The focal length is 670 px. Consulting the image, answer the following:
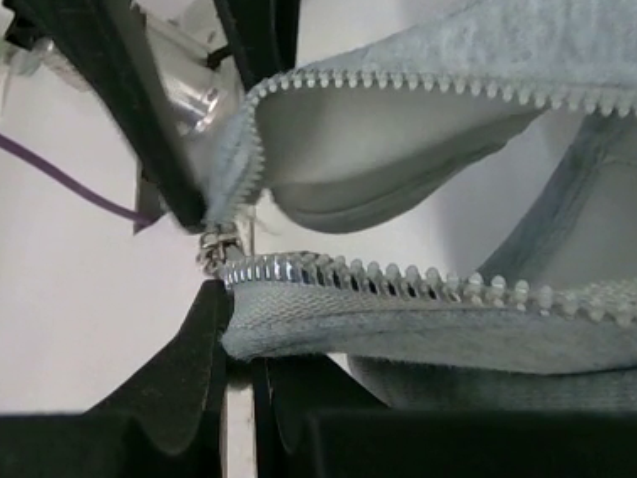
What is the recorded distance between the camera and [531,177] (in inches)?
12.32

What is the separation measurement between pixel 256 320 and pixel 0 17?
38.0 centimetres

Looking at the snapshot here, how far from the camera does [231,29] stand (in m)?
0.14

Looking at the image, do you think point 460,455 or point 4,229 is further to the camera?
point 4,229

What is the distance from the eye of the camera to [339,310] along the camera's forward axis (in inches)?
3.98

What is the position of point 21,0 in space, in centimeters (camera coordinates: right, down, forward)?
(-6.2, -5.0, 13.1)

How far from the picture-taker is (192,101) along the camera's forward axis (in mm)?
493

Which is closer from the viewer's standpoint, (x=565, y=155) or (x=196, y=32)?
(x=565, y=155)

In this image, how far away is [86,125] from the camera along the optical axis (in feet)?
2.12

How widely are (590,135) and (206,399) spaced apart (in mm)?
232

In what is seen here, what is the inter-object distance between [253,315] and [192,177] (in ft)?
0.21

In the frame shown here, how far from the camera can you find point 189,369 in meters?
0.10

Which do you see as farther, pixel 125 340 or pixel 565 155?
pixel 125 340

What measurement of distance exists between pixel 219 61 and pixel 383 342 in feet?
1.43

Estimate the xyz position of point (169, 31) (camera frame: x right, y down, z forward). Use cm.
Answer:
(-11.6, -16.1, 49.8)

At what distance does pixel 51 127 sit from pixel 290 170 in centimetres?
65.1

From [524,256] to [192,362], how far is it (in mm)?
215

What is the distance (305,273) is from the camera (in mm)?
109

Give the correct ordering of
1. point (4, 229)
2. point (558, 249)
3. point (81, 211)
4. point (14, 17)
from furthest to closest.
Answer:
point (4, 229) → point (81, 211) → point (14, 17) → point (558, 249)

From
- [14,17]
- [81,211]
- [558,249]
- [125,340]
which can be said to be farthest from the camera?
[81,211]

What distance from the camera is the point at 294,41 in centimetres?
17.8

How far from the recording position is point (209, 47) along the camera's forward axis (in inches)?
20.23

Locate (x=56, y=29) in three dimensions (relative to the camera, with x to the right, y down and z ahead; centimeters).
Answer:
(-5.6, -4.5, 13.4)
